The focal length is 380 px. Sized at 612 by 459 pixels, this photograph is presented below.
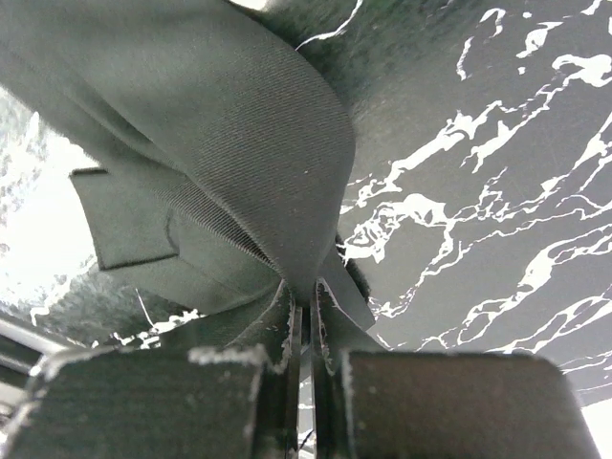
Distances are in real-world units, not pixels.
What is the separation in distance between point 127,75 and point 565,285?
0.229 m

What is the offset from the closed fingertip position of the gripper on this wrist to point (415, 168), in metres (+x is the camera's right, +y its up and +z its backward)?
(0.046, 0.046, -0.006)

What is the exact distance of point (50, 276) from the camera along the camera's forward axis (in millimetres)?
190

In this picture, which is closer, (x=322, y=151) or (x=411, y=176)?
(x=322, y=151)

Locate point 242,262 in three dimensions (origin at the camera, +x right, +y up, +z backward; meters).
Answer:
(-0.033, -0.014, -0.185)

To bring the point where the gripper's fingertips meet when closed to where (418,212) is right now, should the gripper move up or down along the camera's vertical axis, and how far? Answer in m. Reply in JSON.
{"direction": "up", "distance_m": 0.029}

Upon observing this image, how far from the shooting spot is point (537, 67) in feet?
0.429

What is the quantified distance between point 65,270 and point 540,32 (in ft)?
0.747

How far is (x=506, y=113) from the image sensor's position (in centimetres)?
14.1

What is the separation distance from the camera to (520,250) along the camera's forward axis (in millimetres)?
185

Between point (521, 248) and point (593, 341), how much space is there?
4.36 inches

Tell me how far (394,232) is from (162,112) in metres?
0.111

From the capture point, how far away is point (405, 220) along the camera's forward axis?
172mm

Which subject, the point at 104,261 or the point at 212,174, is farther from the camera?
the point at 104,261

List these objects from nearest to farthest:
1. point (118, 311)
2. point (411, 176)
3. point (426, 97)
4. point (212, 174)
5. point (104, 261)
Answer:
point (212, 174) → point (426, 97) → point (411, 176) → point (104, 261) → point (118, 311)

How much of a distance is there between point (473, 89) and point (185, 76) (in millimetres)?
100

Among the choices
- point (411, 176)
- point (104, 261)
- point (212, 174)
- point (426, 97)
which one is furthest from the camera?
point (104, 261)

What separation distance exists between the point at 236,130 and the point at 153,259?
0.100m

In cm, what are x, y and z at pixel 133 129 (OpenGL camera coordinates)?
(-6.5, 3.8, -13.7)

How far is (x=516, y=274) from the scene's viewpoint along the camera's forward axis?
0.197 m

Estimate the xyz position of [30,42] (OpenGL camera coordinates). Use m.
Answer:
(-0.090, 0.062, -0.120)

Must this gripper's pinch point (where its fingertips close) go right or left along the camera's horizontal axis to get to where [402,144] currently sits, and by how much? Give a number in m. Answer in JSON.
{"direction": "right", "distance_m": 0.038}

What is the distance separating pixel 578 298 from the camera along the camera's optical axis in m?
0.210

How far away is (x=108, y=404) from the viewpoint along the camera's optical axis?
3.1cm

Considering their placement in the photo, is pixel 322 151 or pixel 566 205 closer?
pixel 322 151

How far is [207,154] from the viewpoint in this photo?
11.0cm

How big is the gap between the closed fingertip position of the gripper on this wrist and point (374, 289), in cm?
6.4
